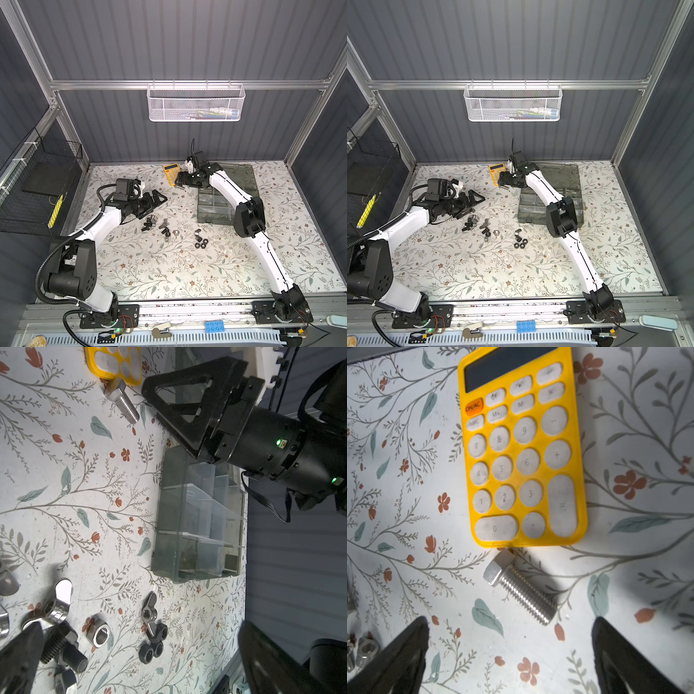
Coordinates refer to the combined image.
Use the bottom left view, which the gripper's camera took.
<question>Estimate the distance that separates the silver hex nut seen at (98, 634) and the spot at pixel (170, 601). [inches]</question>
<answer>About 6.3in, straight-line.</answer>
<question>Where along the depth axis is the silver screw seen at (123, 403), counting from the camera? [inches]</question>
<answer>Looks like 9.2in.</answer>
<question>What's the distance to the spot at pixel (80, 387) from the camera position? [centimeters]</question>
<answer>Maybe 19.6cm.</answer>
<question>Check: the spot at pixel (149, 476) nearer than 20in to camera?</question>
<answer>yes</answer>
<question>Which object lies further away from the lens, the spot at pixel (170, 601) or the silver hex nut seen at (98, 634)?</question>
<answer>The spot at pixel (170, 601) is deeper.</answer>
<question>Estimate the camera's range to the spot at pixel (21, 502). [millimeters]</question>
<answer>About 151mm from the camera.</answer>
